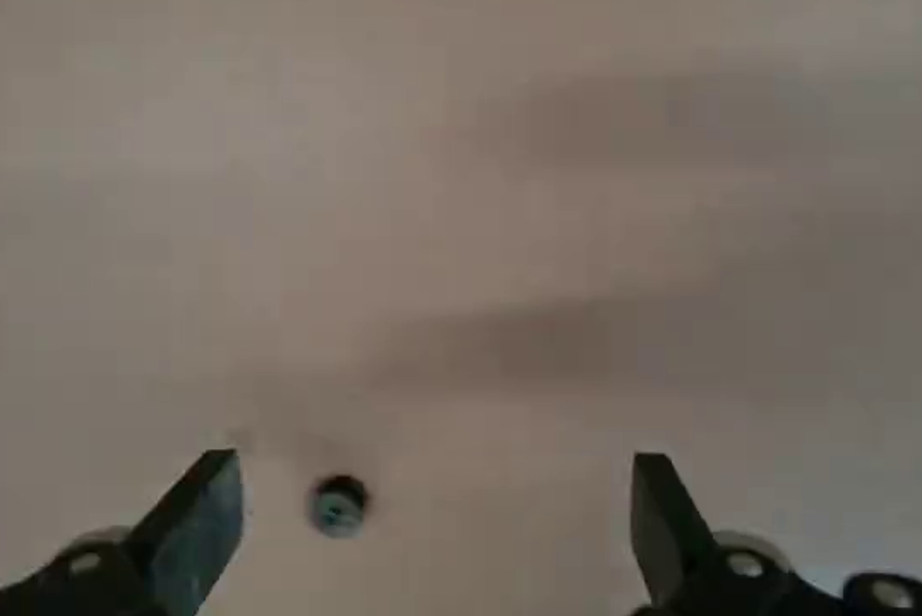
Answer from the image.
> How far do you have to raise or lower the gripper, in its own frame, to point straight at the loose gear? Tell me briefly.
A correction of 63 mm down.
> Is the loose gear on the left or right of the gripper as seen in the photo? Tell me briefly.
Left, that's it.
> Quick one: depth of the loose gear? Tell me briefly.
257 mm, roughly.
